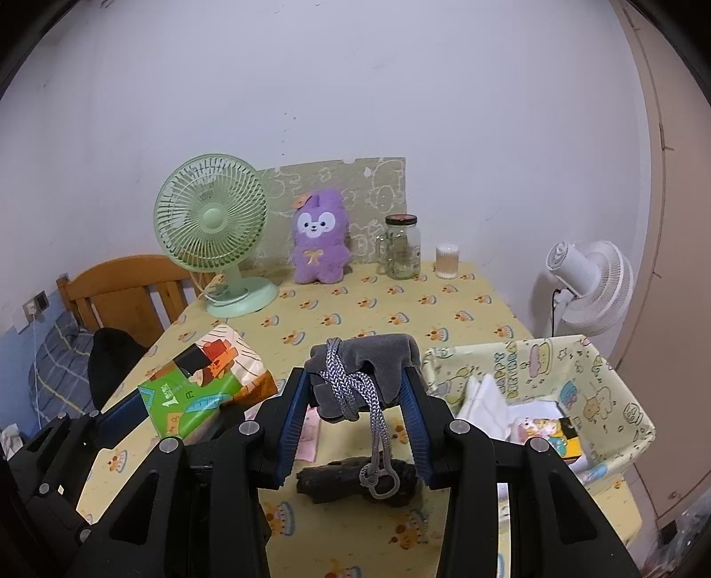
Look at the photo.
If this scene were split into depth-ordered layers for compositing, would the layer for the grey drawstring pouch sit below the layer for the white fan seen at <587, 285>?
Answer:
No.
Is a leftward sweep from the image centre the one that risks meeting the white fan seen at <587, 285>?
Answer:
No.
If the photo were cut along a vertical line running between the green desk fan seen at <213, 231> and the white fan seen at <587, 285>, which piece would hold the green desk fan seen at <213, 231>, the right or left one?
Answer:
Left.
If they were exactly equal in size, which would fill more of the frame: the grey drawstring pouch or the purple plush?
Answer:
The grey drawstring pouch.
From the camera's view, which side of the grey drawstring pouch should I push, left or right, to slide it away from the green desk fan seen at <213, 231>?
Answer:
Left.
